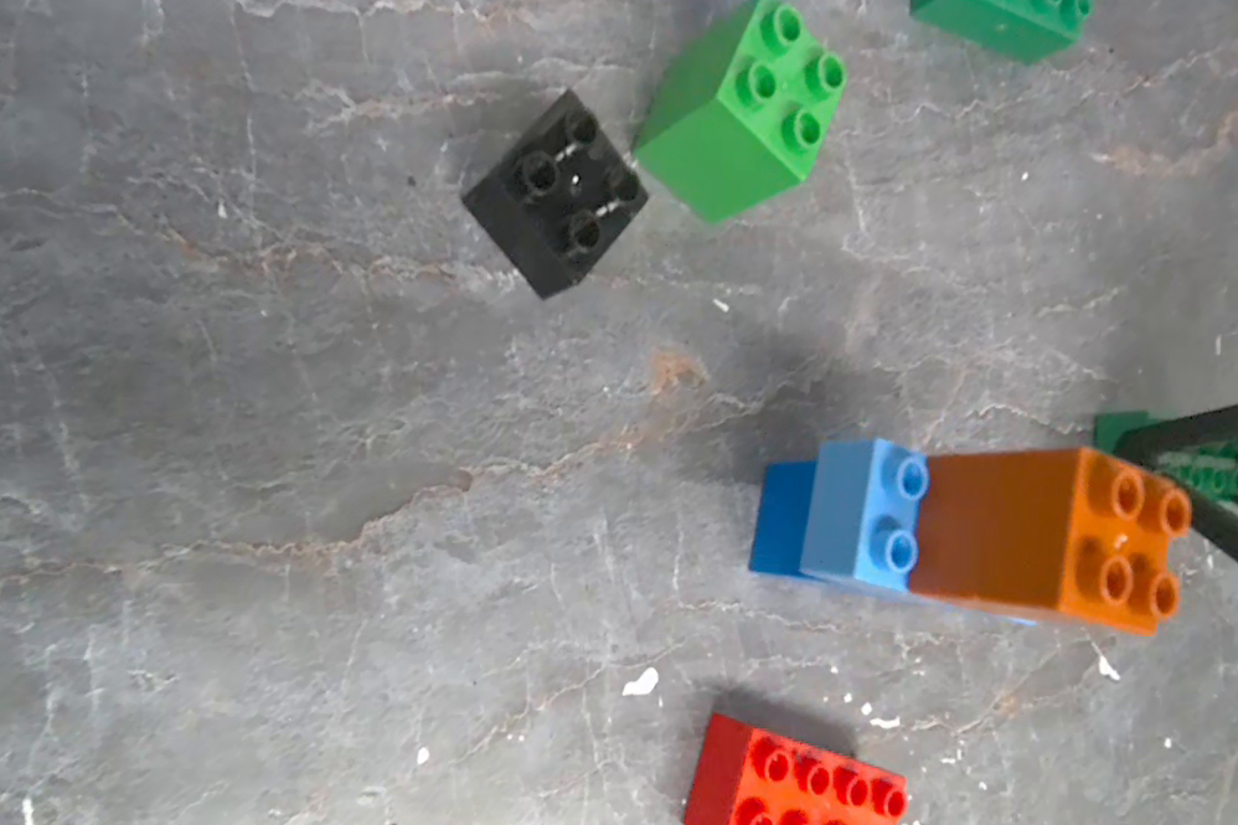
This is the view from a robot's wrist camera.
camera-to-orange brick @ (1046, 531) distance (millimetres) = 169
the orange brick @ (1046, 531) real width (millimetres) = 33
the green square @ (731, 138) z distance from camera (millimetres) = 205
